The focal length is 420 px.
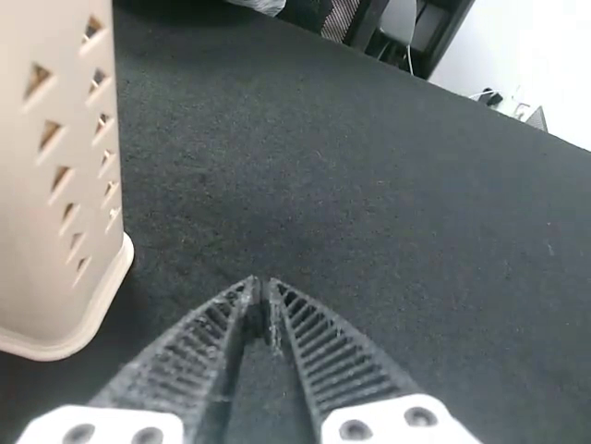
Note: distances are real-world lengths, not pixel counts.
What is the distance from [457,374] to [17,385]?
20.0 cm

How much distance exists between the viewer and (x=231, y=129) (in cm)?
29.0

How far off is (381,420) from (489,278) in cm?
21.6

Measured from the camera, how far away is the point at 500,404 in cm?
21.2

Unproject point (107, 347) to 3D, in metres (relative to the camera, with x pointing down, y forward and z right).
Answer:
(0.056, 0.181, -0.079)

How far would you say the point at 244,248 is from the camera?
0.231m

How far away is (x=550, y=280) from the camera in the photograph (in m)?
0.278

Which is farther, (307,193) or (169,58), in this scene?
(169,58)

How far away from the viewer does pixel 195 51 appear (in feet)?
1.112

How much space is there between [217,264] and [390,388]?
14.5cm

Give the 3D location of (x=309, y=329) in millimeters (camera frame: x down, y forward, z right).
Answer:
(29, 108, 5)

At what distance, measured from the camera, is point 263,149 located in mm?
286

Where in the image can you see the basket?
(55,166)

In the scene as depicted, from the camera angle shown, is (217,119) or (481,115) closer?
(217,119)

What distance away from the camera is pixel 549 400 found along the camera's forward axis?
0.220 m

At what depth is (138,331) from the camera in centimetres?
18.9

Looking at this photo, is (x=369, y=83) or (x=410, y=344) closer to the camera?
(x=410, y=344)

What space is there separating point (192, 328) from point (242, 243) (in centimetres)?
12.6
